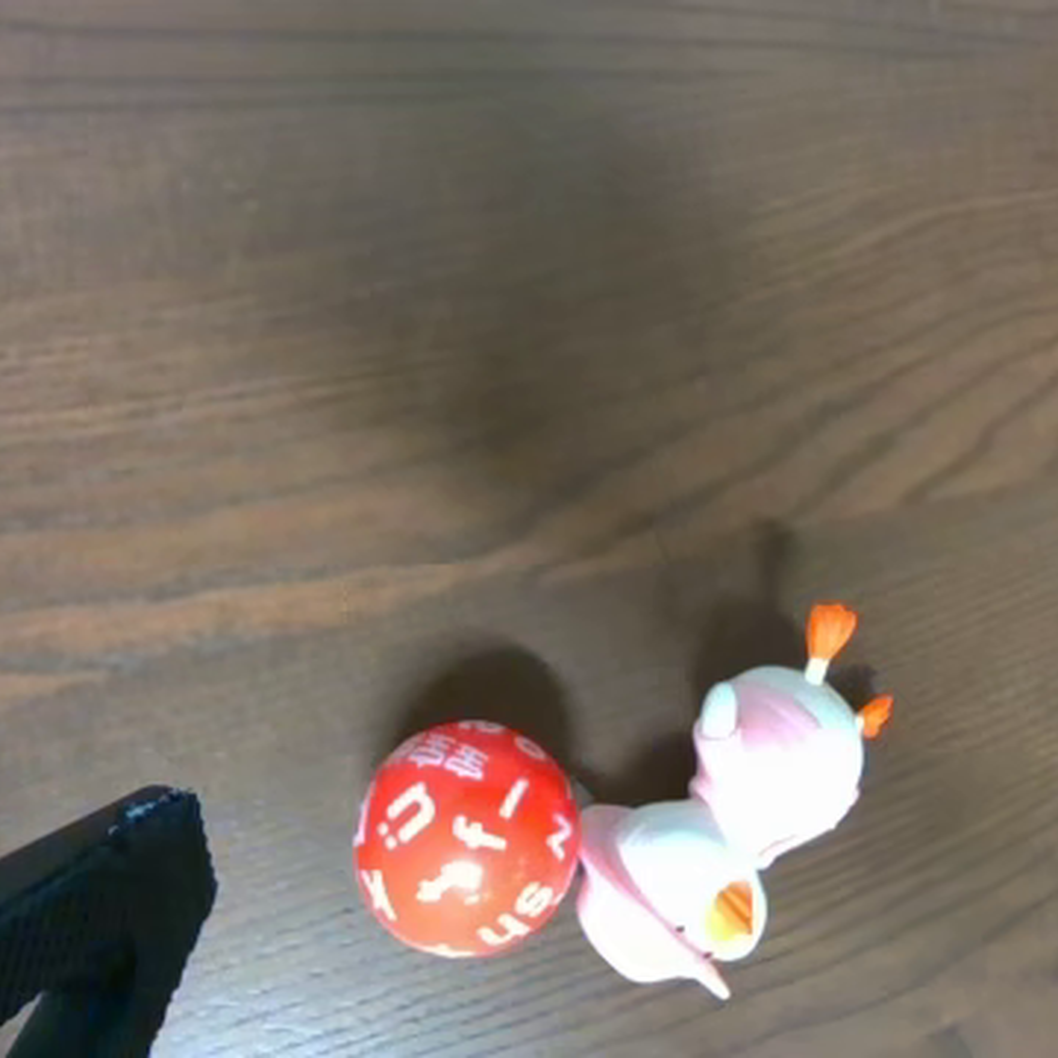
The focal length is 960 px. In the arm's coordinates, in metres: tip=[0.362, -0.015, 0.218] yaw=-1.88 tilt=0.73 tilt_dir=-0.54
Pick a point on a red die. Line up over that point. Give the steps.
Red die: at (465, 841)
Where the gripper would land: (514, 825)
Offset right in the picture ≈ -0.012 m
Offset up in the picture ≈ -0.004 m
Picture right, in the arm's axes = (cos(yaw), sin(yaw)) = (cos(-1.88), sin(-1.88)) = (-0.304, -0.953)
Picture up, in the arm's axes = (-sin(yaw), cos(yaw)) = (0.953, -0.304)
Move = offset right · picture right + offset up · picture up = -0.012 · (-0.304, -0.953) + (-0.004) · (0.953, -0.304) = (0.000, 0.013) m
Target = tip + move = (0.362, -0.015) + (0.000, 0.013) = (0.362, -0.002) m
Distance to move = √(0.000² + 0.013²) = 0.013 m
Lined up already (within 0.02 m)? 0.013 < 0.02, so yes
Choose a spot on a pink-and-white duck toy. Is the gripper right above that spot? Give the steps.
Pink-and-white duck toy: at (674, 853)
Where the gripper would land: (514, 825)
Offset right in the picture ≈ 0.048 m
Offset up in the picture ≈ -0.008 m
Picture right, in the arm's axes = (cos(yaw), sin(yaw)) = (cos(-1.88), sin(-1.88)) = (-0.304, -0.953)
Picture up, in the arm's axes = (-sin(yaw), cos(yaw)) = (0.953, -0.304)
Move = offset right · picture right + offset up · picture up = 0.048 · (-0.304, -0.953) + (-0.008) · (0.953, -0.304) = (-0.022, -0.043) m
Target = tip + move = (0.362, -0.015) + (-0.022, -0.043) = (0.340, -0.058) m
Distance to move = √((-0.022)² + (-0.043)²) = 0.048 m
Lined up (within 0.02 m)? 0.048 ≥ 0.02, so no
